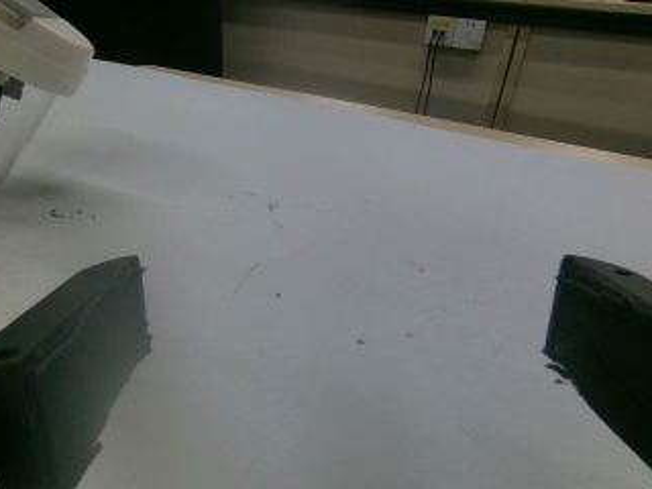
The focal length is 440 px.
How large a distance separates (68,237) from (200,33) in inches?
49.24

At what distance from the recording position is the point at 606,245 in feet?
0.876

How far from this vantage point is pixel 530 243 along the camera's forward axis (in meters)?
0.264

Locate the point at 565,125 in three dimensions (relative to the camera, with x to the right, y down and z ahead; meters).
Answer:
(0.738, -0.369, 1.393)

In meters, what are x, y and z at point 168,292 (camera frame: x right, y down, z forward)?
(-0.075, 0.023, 0.207)

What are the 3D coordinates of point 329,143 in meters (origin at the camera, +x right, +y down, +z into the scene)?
(0.002, -0.087, 0.381)

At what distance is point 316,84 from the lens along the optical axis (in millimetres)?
1616

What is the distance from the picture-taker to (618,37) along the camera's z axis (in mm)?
1242

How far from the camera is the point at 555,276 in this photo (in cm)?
23.8

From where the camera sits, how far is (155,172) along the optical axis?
1.041ft

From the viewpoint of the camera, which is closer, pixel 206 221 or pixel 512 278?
pixel 512 278

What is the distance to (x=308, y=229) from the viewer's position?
0.263m

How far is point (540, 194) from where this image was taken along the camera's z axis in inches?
12.60

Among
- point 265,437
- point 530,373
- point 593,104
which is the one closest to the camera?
point 265,437

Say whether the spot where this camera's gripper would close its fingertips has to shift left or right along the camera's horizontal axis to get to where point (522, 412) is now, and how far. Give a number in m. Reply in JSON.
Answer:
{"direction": "right", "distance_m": 0.068}

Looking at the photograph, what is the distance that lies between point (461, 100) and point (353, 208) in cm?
133.5

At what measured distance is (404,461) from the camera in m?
0.145

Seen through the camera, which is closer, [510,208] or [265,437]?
[265,437]

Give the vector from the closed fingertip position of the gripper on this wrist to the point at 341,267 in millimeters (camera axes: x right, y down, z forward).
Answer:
(4, 6, 120)

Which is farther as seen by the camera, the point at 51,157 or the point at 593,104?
the point at 593,104

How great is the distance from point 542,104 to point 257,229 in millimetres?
1397

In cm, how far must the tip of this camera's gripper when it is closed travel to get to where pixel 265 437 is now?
7.3

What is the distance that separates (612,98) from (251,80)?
120.4 centimetres

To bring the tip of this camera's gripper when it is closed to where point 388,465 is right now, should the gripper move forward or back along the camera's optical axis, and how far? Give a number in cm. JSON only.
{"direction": "forward", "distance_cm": 3.1}

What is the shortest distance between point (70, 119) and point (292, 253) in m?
0.299

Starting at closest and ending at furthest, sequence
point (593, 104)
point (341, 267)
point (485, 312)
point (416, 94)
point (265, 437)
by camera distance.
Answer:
1. point (265, 437)
2. point (485, 312)
3. point (341, 267)
4. point (593, 104)
5. point (416, 94)

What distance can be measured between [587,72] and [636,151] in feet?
0.934
